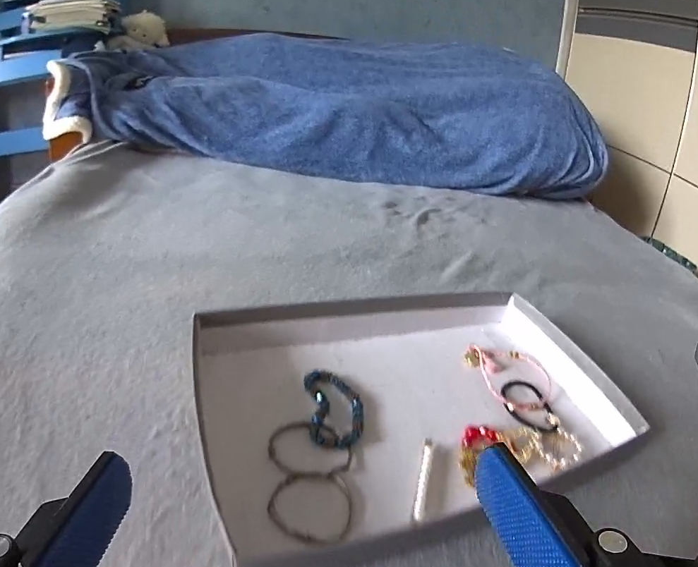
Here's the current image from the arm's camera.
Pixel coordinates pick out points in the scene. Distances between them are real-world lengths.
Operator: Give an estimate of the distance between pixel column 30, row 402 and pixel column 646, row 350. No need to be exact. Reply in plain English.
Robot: 608 millimetres
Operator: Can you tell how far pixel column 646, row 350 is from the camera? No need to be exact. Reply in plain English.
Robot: About 431 millimetres.
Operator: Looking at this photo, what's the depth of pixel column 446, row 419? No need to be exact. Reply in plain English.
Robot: Maybe 287 millimetres.
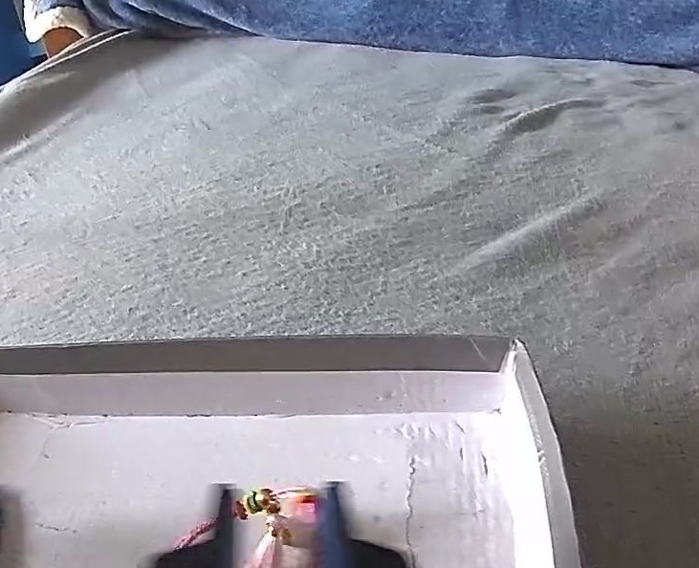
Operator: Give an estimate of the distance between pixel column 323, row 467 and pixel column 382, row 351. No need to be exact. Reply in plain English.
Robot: 45 millimetres
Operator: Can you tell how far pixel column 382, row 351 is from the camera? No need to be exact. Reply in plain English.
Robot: About 196 millimetres.
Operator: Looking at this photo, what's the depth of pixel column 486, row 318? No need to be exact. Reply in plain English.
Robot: Maybe 263 millimetres.
